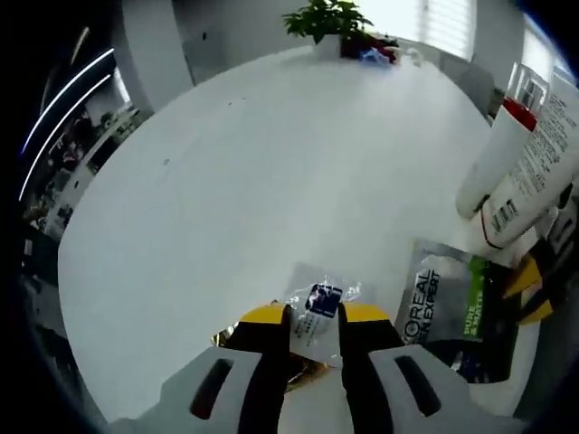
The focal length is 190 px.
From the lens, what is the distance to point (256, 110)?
11.72 inches

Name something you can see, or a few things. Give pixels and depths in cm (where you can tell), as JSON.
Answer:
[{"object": "gold sachet", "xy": [303, 372], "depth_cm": 10.3}, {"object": "small clear sachet", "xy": [318, 303]}, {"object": "white table", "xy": [235, 181], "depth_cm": 19.8}, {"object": "potted plant", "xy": [330, 18]}]

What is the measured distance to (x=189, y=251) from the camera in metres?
0.156

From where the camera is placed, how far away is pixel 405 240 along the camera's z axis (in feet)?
0.475

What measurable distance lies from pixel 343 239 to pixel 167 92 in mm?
2605

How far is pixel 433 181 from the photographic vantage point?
0.177 metres

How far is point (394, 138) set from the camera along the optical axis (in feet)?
0.723

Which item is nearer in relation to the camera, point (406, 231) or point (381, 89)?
point (406, 231)

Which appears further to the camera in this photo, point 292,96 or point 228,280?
point 292,96

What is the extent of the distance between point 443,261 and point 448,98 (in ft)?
1.759

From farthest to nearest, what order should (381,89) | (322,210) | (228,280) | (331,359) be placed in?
(381,89)
(322,210)
(228,280)
(331,359)

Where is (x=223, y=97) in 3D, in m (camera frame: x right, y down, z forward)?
(-0.224, -0.331, 0.390)

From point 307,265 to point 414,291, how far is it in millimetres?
86

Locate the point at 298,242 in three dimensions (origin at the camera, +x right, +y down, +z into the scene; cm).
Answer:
(-0.7, 1.6, 15.3)

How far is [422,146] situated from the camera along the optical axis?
0.212 meters

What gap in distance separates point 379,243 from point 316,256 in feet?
0.170

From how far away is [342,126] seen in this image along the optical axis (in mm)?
241

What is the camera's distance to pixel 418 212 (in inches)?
6.20
